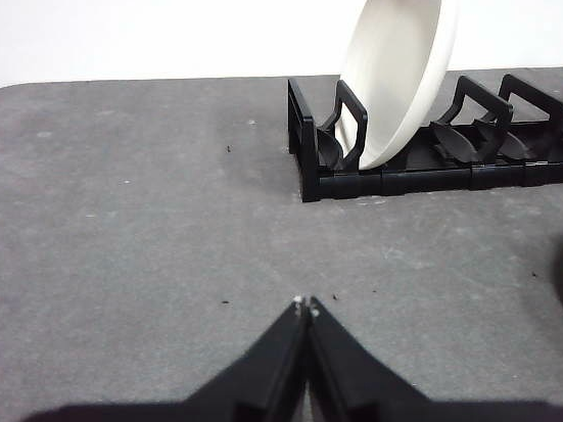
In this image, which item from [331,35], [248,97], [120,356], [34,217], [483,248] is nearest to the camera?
[120,356]

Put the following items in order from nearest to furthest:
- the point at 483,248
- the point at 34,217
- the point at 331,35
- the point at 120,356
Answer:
1. the point at 120,356
2. the point at 483,248
3. the point at 34,217
4. the point at 331,35

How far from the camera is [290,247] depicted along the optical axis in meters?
0.360

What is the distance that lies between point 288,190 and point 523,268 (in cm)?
21.1

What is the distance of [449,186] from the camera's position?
0.435m

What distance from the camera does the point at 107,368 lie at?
266 mm

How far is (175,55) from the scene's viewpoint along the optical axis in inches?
28.57

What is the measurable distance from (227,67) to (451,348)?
23.35 inches

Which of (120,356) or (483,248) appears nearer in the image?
(120,356)

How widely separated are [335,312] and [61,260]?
0.205 metres

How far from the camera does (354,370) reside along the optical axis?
0.088 metres

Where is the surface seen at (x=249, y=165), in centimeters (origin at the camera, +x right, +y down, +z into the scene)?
(-3.3, -4.8, 48.4)

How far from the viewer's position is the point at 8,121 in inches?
23.49

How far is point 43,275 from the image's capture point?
0.337 meters

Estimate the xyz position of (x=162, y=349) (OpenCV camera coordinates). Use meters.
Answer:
(-0.069, 0.082, 0.276)

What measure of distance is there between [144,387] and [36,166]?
0.323 meters

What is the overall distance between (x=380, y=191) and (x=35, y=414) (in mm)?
312

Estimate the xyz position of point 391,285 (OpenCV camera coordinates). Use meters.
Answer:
(0.077, 0.052, 0.320)

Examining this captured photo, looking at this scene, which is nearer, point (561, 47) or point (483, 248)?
point (483, 248)

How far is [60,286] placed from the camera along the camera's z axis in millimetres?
326

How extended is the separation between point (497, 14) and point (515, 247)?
0.541 metres

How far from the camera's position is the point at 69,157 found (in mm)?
503

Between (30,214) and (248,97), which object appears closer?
(30,214)
